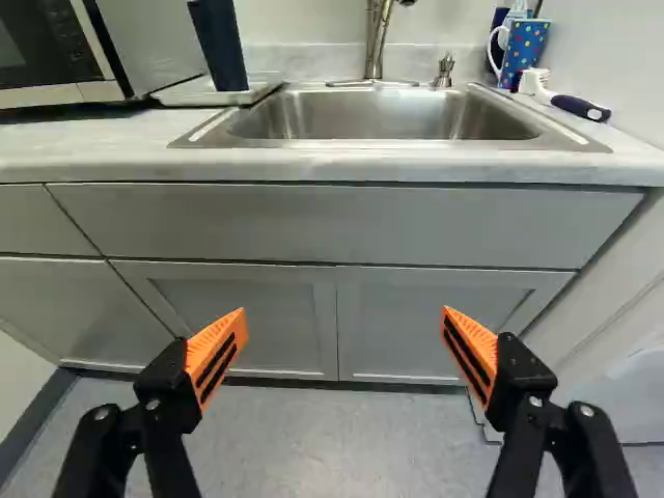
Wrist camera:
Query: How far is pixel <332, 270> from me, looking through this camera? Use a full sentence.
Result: The depth of pixel <332, 270> is 477mm.
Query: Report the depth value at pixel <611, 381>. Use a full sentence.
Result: The camera depth at pixel <611, 381> is 437mm.
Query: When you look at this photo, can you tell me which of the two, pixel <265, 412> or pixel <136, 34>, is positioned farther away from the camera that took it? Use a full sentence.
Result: Checking pixel <265, 412> against pixel <136, 34>, the farther from the camera turns out to be pixel <265, 412>.
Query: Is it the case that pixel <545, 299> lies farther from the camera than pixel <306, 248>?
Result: yep
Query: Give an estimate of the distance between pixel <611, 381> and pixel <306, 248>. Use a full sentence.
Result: Pixel <306, 248> lies at a distance from pixel <611, 381> of about 610mm.
